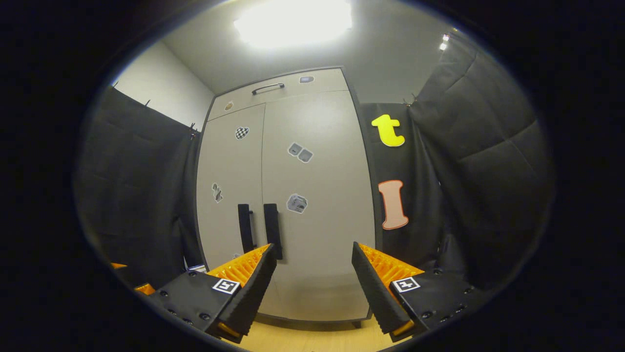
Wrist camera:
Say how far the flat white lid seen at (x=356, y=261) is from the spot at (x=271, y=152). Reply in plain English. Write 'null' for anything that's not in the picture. null
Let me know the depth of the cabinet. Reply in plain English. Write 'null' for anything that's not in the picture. I'd say 13.2 inches.
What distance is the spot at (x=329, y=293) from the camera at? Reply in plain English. Roughly 11.4 inches from the viewpoint.
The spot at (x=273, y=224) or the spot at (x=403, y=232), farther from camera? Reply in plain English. The spot at (x=403, y=232) is the farther one.
